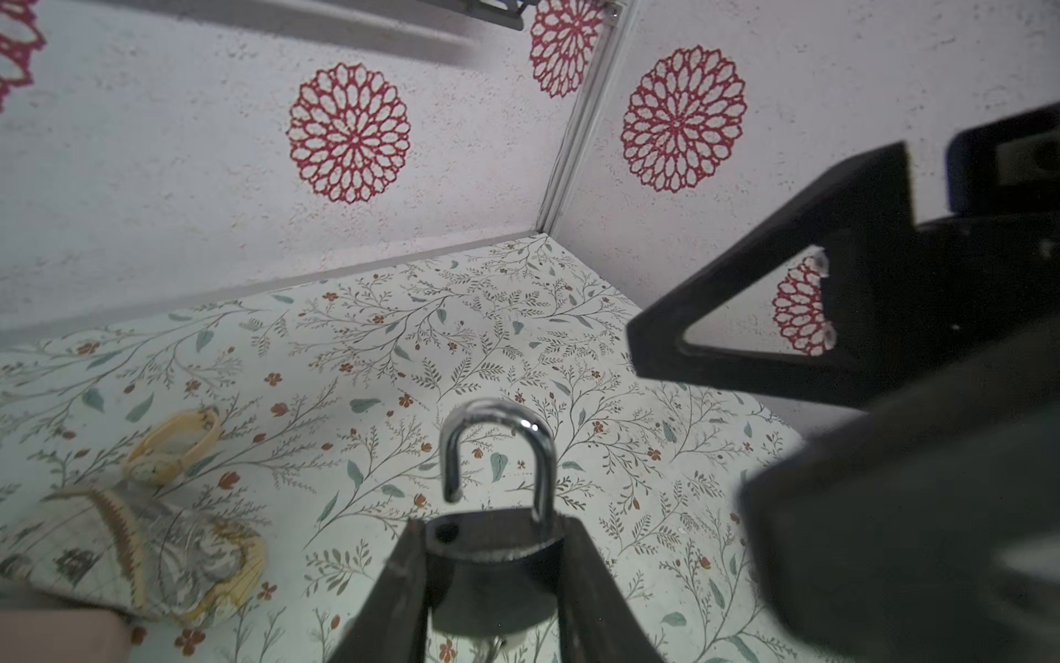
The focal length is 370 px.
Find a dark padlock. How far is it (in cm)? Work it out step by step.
Location: (494, 553)
Edge pixels: (434, 518), (561, 518)
Apparent size = 561 - 434 = 127 px
Actual size ≈ 3.0 cm
Distance = focal length · actual size / apparent size = 370 · 3.0 / 127 = 8.7 cm
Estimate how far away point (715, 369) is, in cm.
10.5
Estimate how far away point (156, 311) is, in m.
0.43
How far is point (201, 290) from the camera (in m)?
0.48
